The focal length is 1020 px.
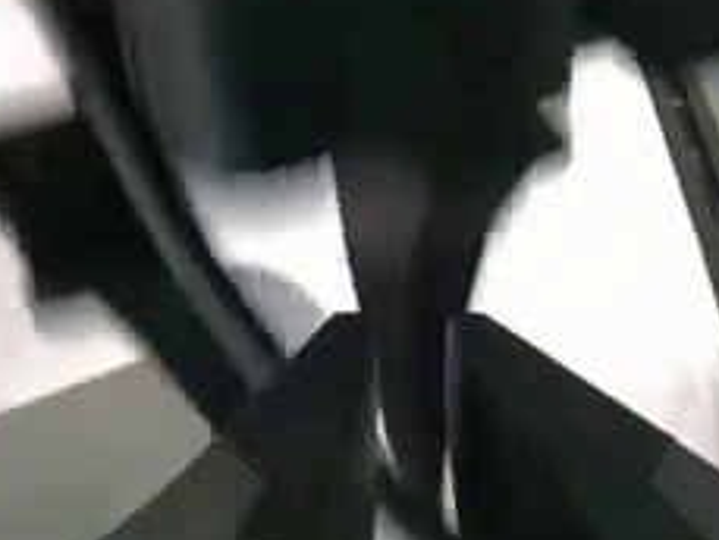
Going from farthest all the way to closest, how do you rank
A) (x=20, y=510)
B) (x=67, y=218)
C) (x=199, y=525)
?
1. (x=20, y=510)
2. (x=67, y=218)
3. (x=199, y=525)

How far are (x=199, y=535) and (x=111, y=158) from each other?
10.3 centimetres

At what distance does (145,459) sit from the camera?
319 mm

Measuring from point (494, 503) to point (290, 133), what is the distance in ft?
0.15

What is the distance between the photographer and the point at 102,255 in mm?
161

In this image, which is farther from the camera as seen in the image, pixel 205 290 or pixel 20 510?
pixel 20 510

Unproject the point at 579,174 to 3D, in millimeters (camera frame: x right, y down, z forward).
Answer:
(78, -35, 366)

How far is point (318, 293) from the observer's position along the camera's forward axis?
34.7cm

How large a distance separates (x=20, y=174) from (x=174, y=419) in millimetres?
179

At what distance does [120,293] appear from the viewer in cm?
16.3

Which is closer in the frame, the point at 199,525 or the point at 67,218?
the point at 199,525

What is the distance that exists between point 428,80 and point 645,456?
0.176 ft

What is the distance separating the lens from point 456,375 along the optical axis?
0.10m

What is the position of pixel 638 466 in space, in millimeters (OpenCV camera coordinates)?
(19, 13, 73)

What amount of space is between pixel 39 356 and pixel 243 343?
194mm

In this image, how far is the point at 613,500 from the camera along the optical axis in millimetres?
69

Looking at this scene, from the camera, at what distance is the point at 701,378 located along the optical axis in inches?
12.66

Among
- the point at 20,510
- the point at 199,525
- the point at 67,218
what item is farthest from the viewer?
the point at 20,510

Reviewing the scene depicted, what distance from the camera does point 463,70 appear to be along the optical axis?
115 mm

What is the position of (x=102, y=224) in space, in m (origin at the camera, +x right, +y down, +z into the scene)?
(-0.041, -0.007, 0.160)

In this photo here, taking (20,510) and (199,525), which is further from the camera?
(20,510)

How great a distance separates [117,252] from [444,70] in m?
0.07

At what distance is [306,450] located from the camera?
74 millimetres
